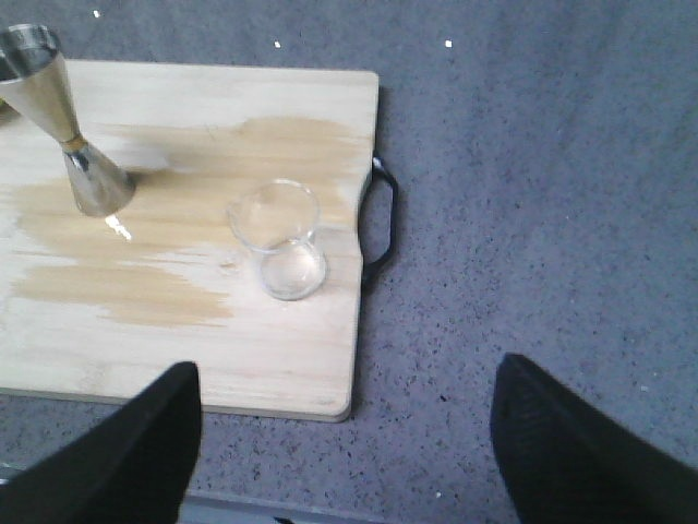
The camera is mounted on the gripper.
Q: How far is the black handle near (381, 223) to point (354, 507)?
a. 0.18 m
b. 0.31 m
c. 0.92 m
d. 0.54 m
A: a
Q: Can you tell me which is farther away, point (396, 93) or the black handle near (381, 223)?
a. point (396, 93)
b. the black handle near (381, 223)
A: a
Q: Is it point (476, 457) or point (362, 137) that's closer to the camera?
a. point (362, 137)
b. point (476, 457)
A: b
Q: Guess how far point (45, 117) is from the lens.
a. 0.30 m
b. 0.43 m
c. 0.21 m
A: a
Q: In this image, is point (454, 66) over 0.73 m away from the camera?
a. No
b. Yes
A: a
